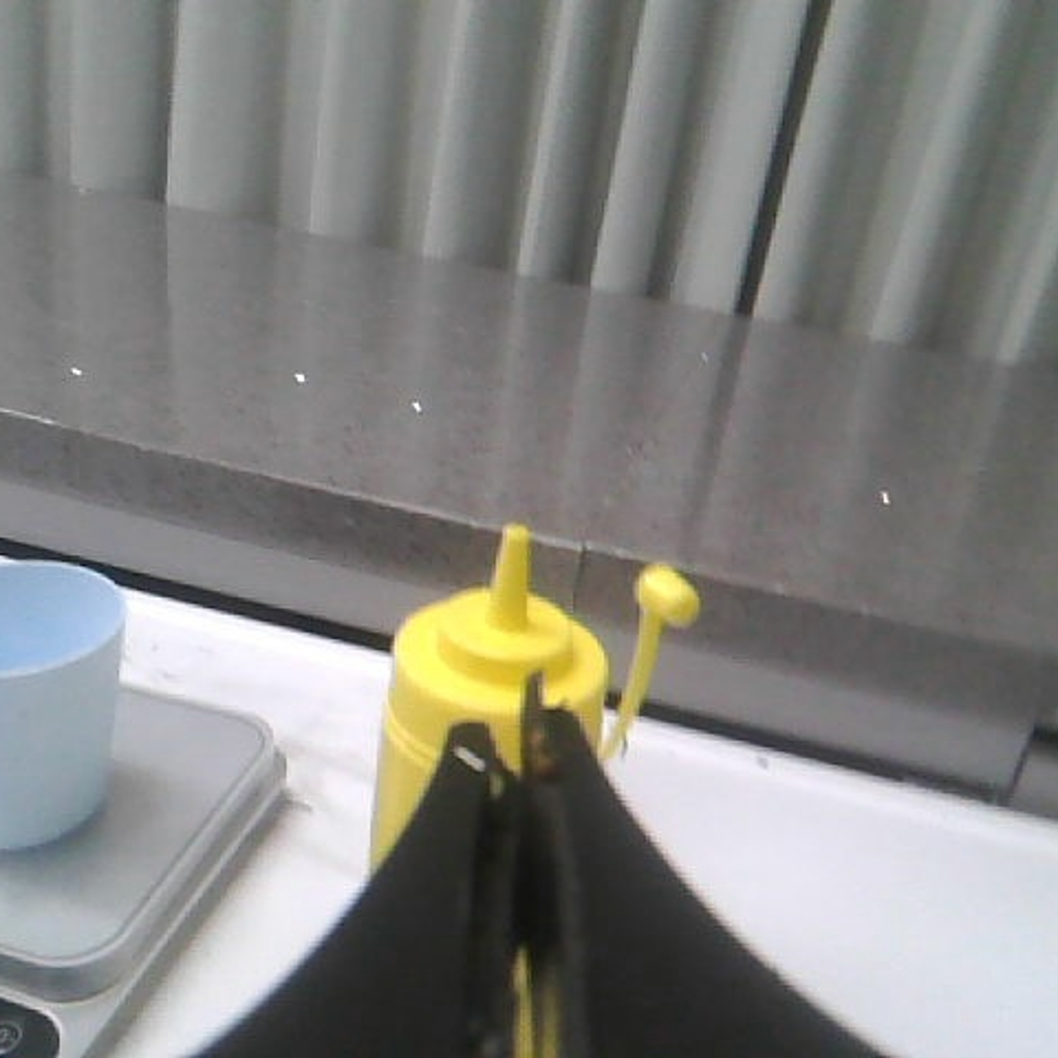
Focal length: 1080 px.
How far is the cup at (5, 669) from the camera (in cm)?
37.6
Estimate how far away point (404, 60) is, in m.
1.167
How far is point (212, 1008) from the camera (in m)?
0.372
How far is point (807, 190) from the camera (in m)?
1.058
